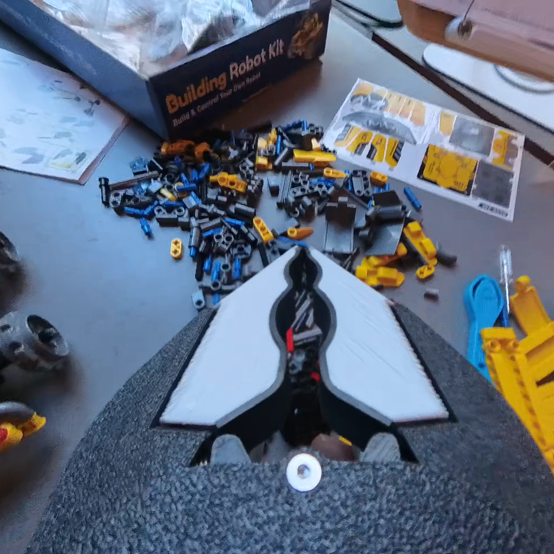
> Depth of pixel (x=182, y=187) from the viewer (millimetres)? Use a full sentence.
In this image, the depth of pixel (x=182, y=187) is roughly 253 millimeters.
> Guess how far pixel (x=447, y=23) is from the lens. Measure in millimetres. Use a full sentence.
The camera sees pixel (x=447, y=23) at a depth of 261 millimeters.
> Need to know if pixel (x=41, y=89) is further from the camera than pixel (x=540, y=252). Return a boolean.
true
